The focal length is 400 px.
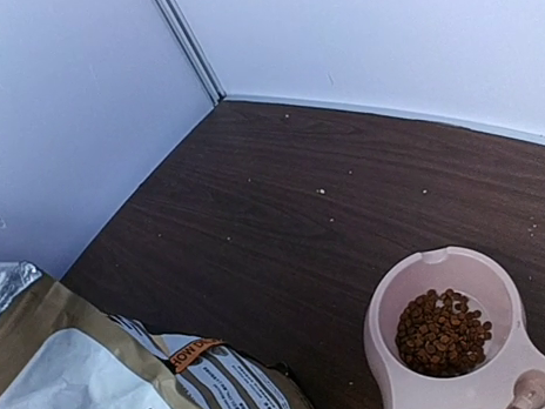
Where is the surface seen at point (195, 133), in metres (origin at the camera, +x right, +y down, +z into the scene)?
(-0.153, -0.142, 0.778)

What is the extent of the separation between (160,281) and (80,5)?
513 millimetres

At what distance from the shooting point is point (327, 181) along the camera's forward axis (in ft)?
1.80

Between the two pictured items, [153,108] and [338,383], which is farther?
[153,108]

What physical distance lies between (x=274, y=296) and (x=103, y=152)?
1.536 ft

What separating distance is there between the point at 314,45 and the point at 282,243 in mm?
337

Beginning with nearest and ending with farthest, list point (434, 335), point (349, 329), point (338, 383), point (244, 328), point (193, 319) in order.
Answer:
point (434, 335) → point (338, 383) → point (349, 329) → point (244, 328) → point (193, 319)

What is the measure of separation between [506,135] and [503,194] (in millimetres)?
113

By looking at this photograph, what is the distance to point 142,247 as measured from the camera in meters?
0.60

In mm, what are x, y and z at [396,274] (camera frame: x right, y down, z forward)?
(116, 64, 356)

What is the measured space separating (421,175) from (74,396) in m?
0.46

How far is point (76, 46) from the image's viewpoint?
62.5 cm

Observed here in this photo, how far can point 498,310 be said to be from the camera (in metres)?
0.32

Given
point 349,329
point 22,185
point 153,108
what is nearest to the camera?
point 349,329

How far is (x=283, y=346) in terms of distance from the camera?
40.3cm

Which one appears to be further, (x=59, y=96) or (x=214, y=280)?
(x=59, y=96)

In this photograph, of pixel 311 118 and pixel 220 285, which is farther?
pixel 311 118

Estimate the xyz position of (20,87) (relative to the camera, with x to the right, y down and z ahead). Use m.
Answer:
(-0.425, -0.204, 0.564)

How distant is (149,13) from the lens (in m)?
0.72

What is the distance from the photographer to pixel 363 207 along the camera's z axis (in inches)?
19.39

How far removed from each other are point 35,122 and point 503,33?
723 millimetres

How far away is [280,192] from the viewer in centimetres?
56.7

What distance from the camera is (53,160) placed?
0.64 metres
